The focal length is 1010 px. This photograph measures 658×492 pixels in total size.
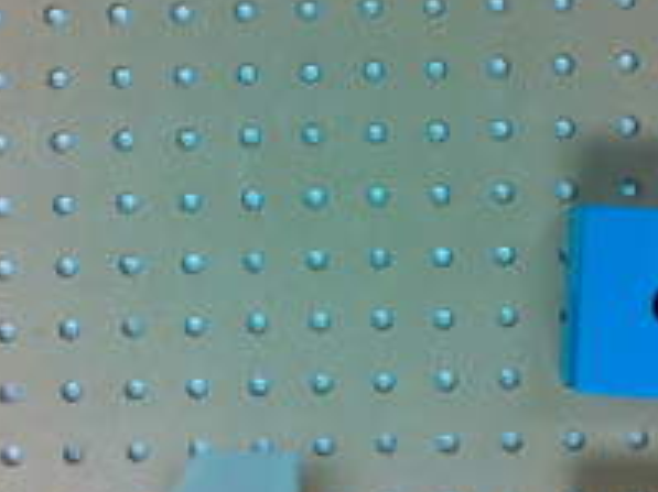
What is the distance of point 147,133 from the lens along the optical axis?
404 millimetres

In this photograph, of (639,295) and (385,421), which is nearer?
(639,295)

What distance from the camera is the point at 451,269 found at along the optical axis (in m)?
0.405

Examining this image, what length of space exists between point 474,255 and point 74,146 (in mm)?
165

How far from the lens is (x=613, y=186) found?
1.323 ft

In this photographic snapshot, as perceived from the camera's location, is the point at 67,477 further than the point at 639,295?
Yes

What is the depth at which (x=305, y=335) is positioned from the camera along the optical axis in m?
0.407

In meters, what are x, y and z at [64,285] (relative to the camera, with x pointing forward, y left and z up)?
(0.408, 0.105, -0.016)

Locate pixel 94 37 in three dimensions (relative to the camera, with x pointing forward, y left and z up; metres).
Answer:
(0.403, 0.093, 0.083)

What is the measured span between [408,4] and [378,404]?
0.160 m

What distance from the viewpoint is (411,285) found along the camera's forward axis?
0.406 m

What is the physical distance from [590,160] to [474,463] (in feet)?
0.428

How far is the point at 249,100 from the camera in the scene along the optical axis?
1.322 ft

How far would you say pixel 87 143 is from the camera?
0.405 m

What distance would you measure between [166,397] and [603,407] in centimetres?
17.5

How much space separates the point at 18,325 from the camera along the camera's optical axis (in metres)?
0.409

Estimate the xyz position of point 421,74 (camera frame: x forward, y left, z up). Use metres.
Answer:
(0.401, -0.037, 0.069)

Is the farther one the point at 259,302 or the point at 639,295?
the point at 259,302

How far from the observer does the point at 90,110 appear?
40.4 cm

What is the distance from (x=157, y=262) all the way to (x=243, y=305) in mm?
38
